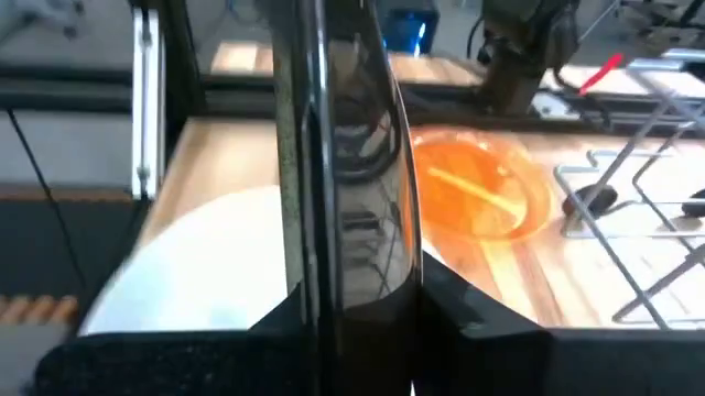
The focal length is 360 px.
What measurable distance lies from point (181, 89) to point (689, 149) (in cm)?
59.0

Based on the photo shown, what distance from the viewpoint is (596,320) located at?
0.261m

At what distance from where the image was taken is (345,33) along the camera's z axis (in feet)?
0.219

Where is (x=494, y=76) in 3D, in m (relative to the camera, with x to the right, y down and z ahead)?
(0.163, -0.136, 0.405)

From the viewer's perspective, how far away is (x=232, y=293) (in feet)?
0.741

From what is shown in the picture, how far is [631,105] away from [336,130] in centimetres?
58.0

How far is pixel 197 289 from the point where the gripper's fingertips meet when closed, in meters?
0.156

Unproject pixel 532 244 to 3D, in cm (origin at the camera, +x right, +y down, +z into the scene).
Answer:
(15.7, 4.2, 30.7)

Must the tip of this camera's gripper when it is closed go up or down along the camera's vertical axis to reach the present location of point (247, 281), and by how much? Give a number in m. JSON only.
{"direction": "down", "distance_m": 0.037}

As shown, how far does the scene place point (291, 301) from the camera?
68 millimetres

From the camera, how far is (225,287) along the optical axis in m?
0.226

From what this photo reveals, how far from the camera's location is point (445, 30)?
2.822m

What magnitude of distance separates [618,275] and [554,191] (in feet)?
0.318

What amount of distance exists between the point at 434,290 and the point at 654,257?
34.4 cm

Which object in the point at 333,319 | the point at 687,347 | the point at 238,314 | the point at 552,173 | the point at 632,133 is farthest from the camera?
the point at 632,133

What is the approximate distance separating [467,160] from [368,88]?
32.8 cm

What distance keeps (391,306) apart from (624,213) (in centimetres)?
37.9

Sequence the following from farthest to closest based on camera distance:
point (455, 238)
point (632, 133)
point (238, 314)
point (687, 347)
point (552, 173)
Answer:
point (632, 133), point (552, 173), point (455, 238), point (238, 314), point (687, 347)

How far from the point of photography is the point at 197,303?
214 millimetres

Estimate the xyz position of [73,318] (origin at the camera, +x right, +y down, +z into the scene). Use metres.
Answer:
(-0.177, 0.079, 0.226)

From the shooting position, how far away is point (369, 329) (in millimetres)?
62

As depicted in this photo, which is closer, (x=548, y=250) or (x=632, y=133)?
(x=548, y=250)

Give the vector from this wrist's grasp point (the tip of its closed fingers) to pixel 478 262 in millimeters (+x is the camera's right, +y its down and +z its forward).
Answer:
(93, 35, 179)

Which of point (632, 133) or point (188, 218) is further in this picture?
point (632, 133)

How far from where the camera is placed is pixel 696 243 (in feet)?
1.066

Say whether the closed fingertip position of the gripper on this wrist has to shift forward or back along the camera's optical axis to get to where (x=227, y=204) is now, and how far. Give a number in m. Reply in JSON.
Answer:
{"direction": "forward", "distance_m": 0.152}
